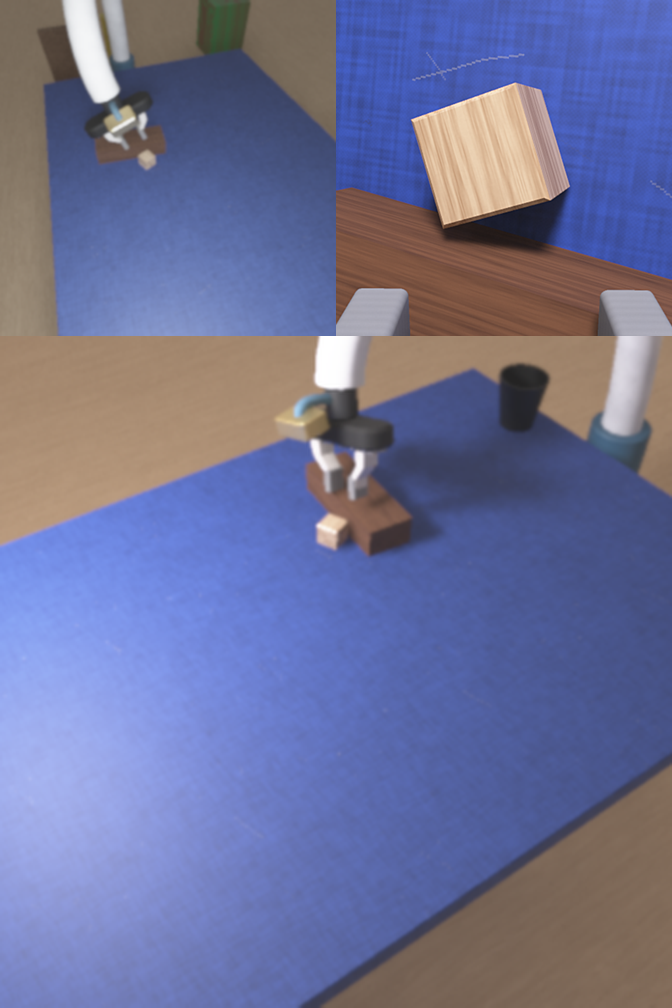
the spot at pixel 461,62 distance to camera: 15.2 cm
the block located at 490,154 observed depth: 12.1 cm
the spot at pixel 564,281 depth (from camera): 12.0 cm
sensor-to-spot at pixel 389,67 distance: 16.0 cm
